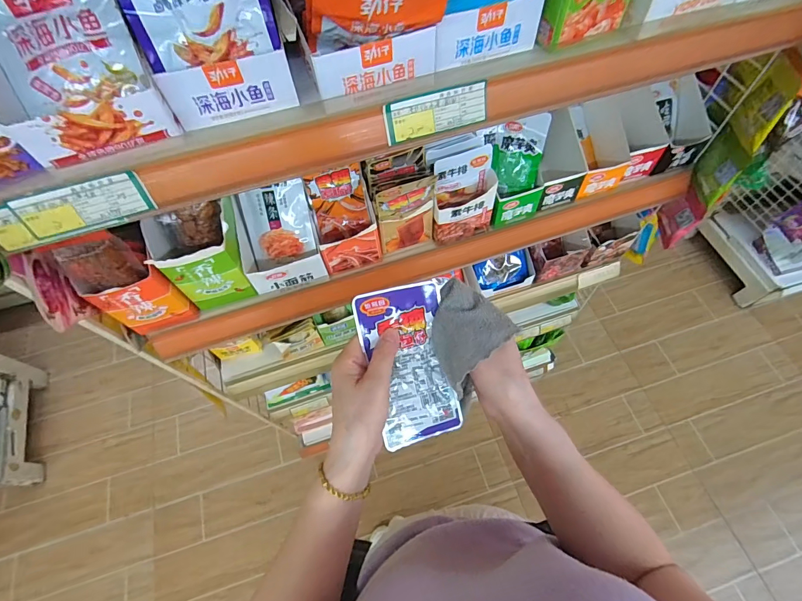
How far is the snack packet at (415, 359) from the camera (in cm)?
35.3
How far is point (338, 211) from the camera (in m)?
0.489
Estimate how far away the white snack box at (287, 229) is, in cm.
53.6
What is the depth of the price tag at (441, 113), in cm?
37.4
